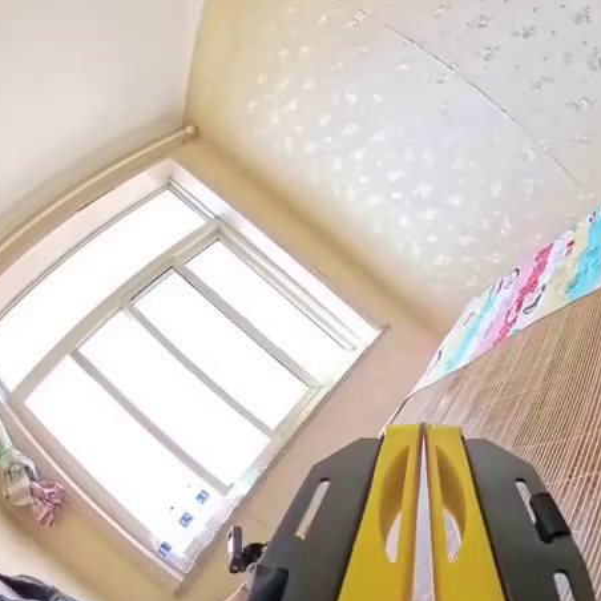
For this image, determine the depth of the spot at pixel (209, 270). Tell me briefly.
Answer: That's 2.33 m.
For this image, determine the depth of the spot at pixel (511, 206). Tell me briefly.
Answer: That's 1.36 m.
For this image, determine the depth of the spot at pixel (299, 447). Tell me briefly.
Answer: That's 1.64 m.
